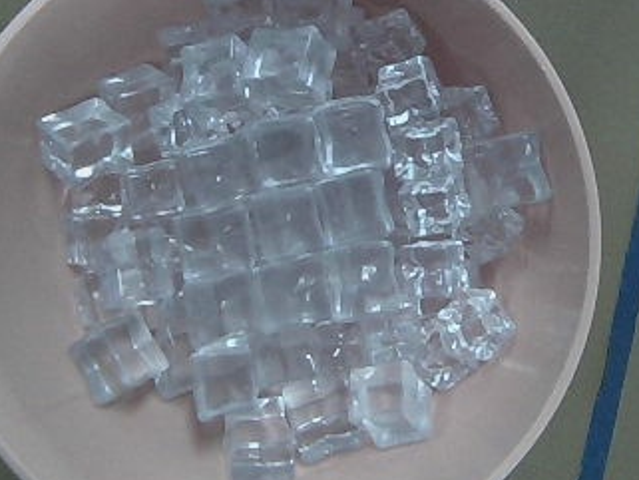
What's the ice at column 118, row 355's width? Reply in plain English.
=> 2.7cm, roughly.
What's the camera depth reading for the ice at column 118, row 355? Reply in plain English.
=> 32.4cm.
